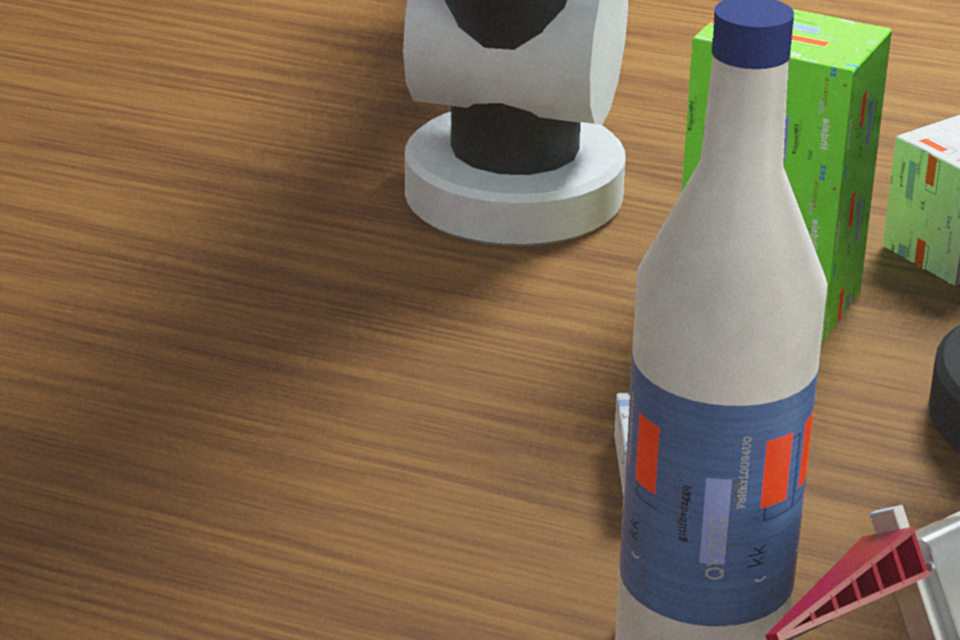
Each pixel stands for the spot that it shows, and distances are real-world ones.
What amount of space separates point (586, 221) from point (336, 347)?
7.54 inches

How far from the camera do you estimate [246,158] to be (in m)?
1.381

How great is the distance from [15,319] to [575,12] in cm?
35.6

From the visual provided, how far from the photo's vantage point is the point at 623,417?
1078 mm

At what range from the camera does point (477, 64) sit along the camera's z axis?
124.5cm

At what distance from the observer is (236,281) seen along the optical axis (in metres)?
1.244

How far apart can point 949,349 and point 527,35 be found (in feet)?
0.974

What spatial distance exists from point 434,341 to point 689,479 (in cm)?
33.3

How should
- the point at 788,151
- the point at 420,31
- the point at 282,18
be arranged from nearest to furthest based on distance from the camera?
the point at 788,151 → the point at 420,31 → the point at 282,18

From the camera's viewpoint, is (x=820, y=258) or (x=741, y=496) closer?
(x=741, y=496)

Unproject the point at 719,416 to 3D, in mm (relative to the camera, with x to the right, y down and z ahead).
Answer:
(95, 38, 862)

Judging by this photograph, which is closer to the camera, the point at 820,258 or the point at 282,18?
the point at 820,258

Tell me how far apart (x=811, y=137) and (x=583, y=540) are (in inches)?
10.21

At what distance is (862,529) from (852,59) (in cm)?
24.9

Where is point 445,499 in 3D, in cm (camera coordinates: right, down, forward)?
(-1.7, 8.7, 106.1)

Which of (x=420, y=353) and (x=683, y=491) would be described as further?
(x=420, y=353)

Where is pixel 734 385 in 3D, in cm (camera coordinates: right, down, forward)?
(10.0, 2.6, 85.4)

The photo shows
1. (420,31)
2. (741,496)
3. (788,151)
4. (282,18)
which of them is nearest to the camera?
(741,496)

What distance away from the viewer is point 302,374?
3.800ft

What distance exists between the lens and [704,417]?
86.4 centimetres

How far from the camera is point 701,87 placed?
1.158 meters

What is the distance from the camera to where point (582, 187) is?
127.9cm

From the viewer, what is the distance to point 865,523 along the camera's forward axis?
104.9 cm
